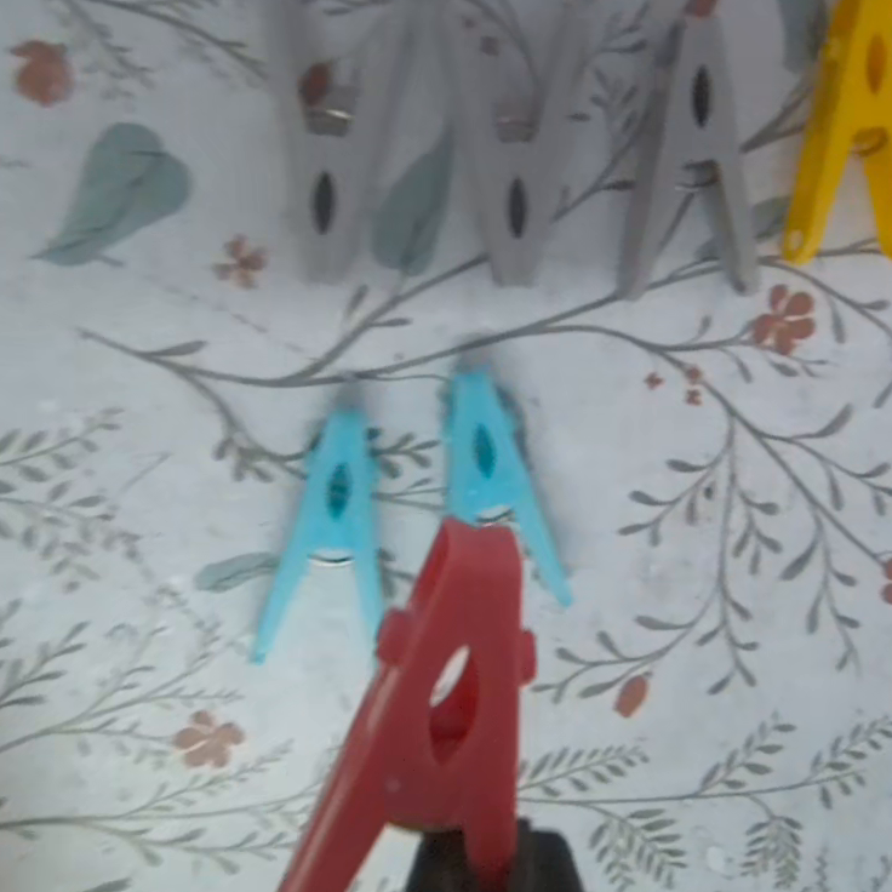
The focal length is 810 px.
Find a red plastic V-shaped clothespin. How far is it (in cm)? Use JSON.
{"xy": [423, 771], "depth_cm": 8.9}
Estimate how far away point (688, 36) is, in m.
0.168
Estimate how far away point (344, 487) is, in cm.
17.9
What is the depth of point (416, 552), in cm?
19.0
